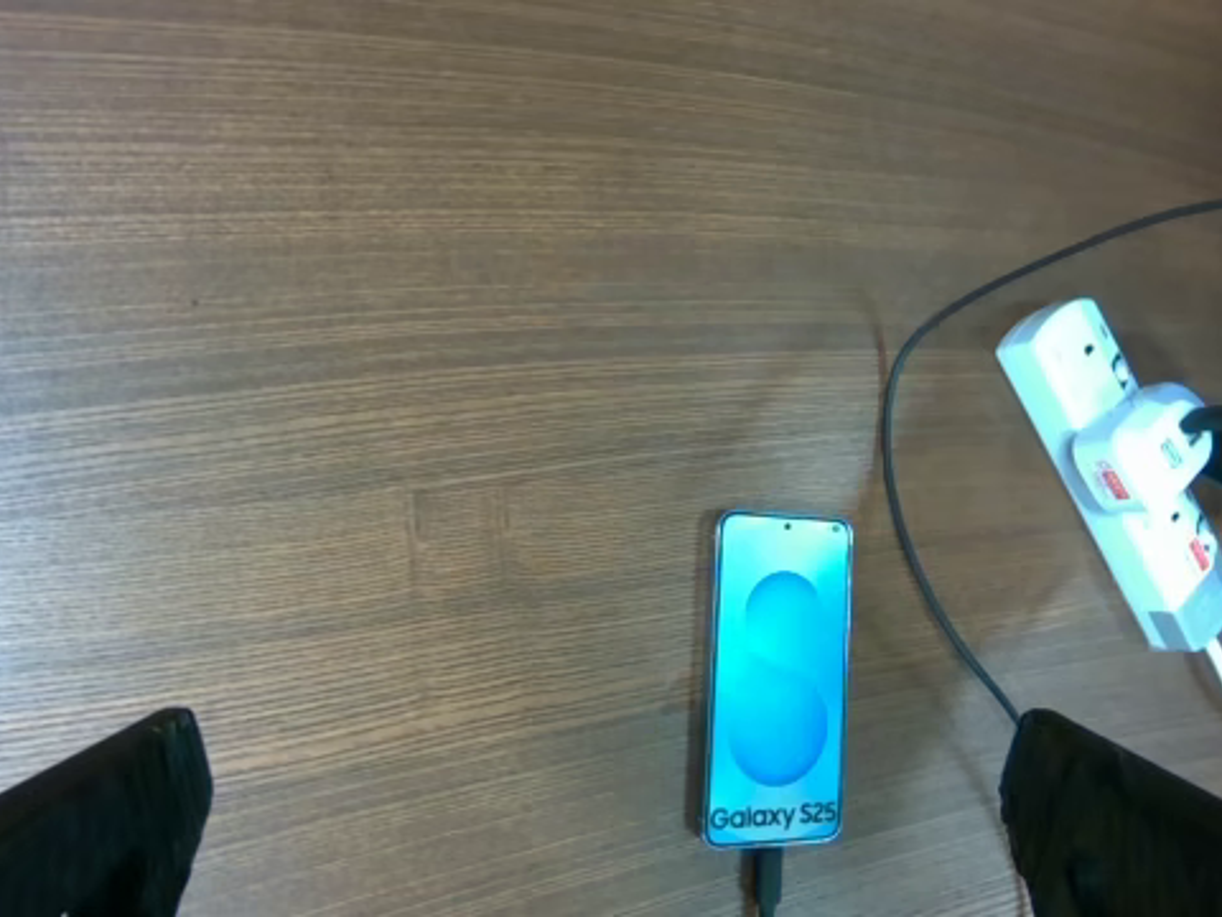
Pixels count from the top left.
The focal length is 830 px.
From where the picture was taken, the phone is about 368 mm away.
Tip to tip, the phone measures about 143 mm.
